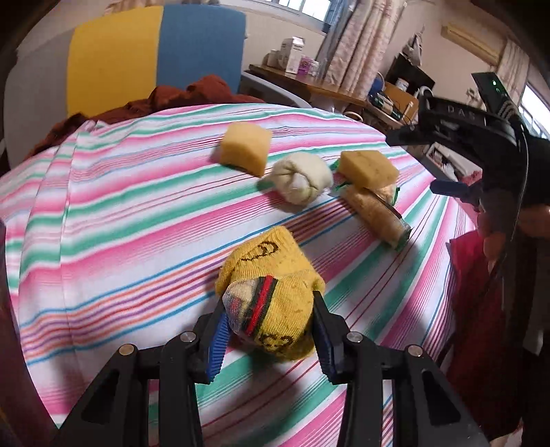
**Question:** Tell me the distance from the viewpoint to the point at [272, 344].
A: 15.1 centimetres
B: 9.5 centimetres
**Answer:** B

**Question:** which is nearer, the point at [243, 146] or the point at [241, 303]
A: the point at [241, 303]
B: the point at [243, 146]
**Answer:** A

**Question:** The point at [295, 298] or the point at [179, 398], farther from camera?
A: the point at [179, 398]
B: the point at [295, 298]
**Answer:** B

